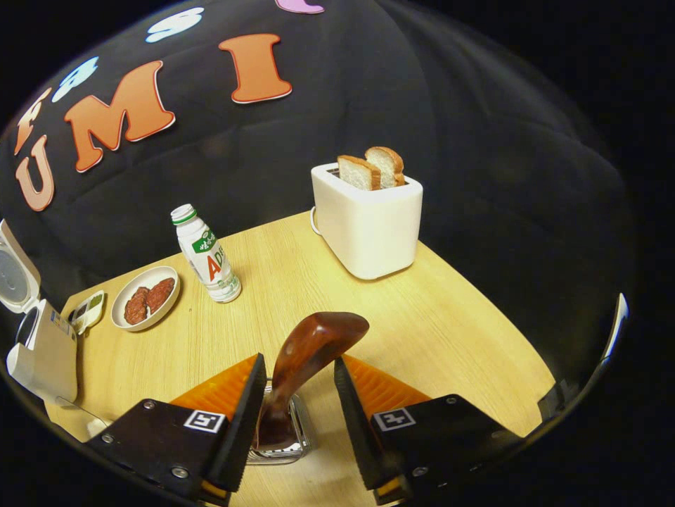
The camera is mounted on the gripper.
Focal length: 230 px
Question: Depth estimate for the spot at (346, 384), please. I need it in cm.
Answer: ~10.5 cm

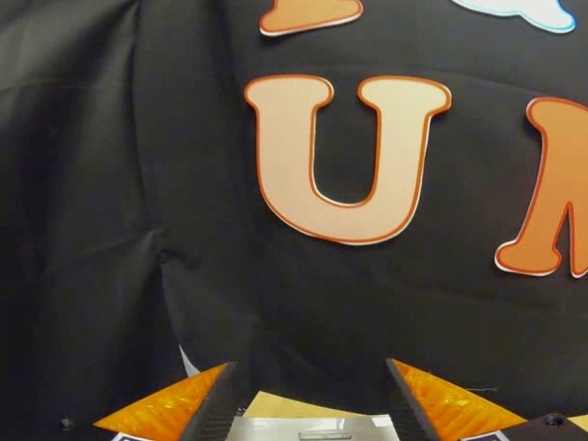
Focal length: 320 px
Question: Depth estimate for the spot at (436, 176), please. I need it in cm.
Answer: ~41.6 cm

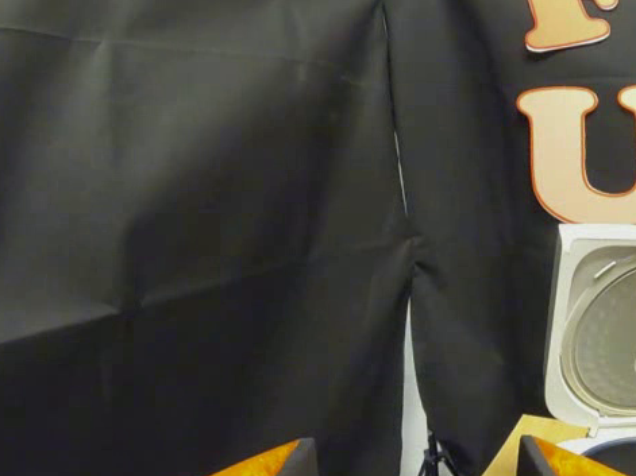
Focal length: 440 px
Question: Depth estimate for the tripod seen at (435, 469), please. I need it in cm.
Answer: ~103.8 cm

